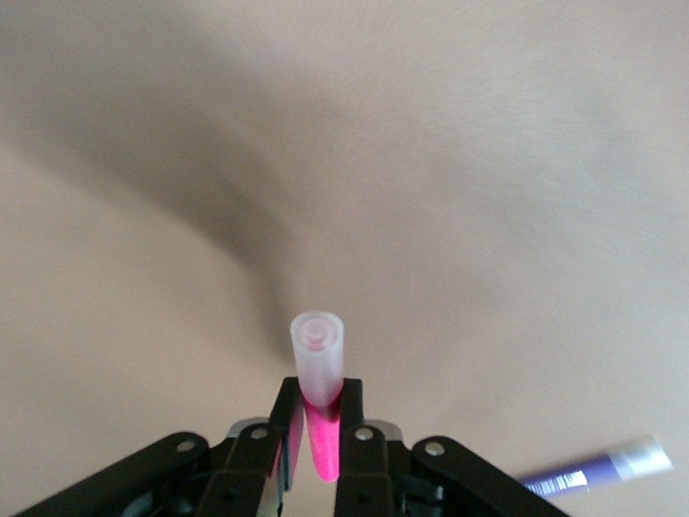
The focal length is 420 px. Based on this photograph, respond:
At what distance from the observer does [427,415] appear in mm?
281

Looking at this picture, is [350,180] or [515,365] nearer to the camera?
[350,180]

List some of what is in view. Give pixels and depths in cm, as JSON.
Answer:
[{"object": "pink marker", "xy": [321, 405], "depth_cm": 14.0}]

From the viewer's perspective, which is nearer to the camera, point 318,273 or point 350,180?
point 350,180

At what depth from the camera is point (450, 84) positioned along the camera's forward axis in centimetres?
15.6

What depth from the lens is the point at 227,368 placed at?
10.07 inches

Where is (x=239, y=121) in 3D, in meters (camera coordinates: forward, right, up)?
(0.166, -0.043, 0.057)

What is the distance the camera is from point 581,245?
0.198m

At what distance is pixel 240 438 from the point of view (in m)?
0.116

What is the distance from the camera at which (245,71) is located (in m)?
0.155

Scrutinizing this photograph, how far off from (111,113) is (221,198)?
53 mm

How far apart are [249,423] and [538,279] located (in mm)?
157

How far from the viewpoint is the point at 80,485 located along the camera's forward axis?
0.095 metres

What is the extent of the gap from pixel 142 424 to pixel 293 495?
5.61 inches

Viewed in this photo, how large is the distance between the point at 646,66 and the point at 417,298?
0.135 meters

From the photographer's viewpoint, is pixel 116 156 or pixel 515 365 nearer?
pixel 116 156

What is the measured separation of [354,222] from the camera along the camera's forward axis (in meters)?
0.193

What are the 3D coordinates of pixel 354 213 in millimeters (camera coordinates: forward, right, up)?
(190, 3, 22)
